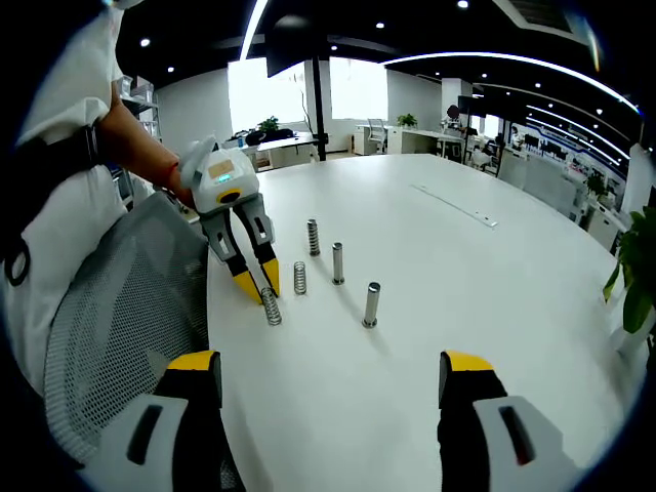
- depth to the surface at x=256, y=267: 325 mm
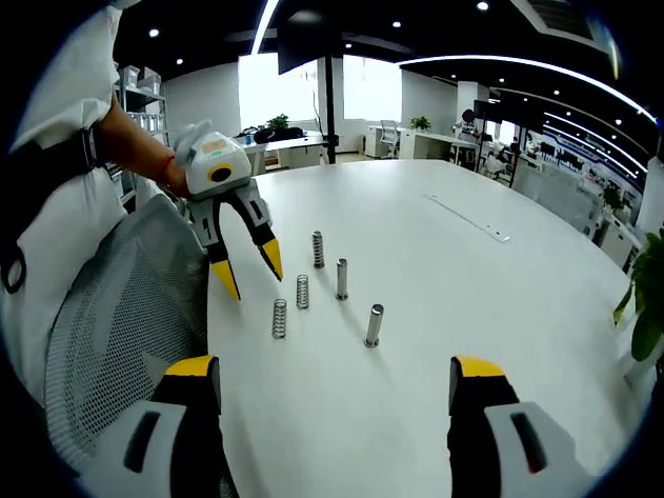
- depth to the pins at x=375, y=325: 204 mm
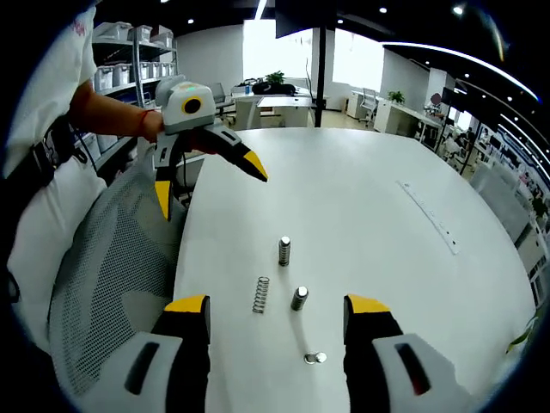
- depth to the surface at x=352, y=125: 3413 mm
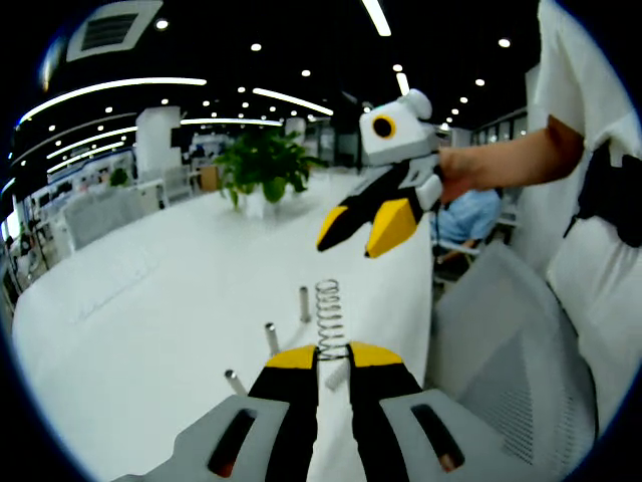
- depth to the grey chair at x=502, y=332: 169 mm
